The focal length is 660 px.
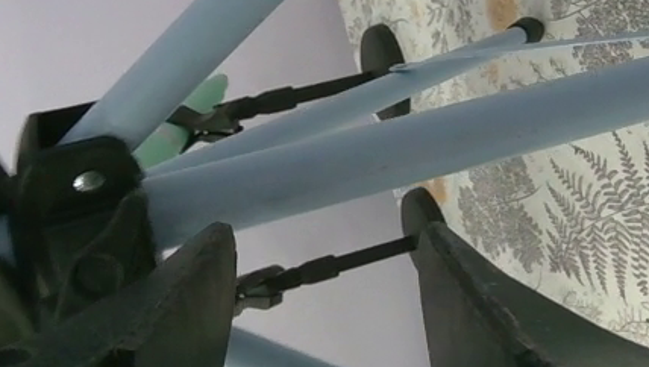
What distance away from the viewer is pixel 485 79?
494 millimetres

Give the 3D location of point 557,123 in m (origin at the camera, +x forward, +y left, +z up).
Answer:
(0.175, -0.063, 0.016)

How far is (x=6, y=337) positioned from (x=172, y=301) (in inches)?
2.83

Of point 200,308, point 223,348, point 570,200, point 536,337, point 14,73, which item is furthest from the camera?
point 14,73

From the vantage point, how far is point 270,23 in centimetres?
86.3

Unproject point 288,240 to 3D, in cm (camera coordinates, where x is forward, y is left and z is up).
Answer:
(82.4, 4.4, -7.0)

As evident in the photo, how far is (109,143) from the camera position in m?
0.139

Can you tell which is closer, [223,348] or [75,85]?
[223,348]

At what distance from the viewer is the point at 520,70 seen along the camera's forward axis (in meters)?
0.442

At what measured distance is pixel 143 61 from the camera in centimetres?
13.8

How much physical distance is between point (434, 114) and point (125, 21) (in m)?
0.739

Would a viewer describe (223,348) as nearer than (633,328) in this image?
Yes

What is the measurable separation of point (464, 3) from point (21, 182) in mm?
420

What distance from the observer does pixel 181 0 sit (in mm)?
846

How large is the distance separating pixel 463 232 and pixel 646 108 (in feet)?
1.470

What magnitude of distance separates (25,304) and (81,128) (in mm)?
40

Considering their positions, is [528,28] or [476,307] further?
[528,28]

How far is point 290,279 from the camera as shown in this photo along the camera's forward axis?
66.0 centimetres

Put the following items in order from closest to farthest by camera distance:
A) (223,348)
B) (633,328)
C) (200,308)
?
(200,308) → (223,348) → (633,328)

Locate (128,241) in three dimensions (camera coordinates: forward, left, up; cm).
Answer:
(13.6, 4.0, -1.2)

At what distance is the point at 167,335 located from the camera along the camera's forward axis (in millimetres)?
90

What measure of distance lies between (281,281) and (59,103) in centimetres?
37.3

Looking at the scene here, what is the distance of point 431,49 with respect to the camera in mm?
583
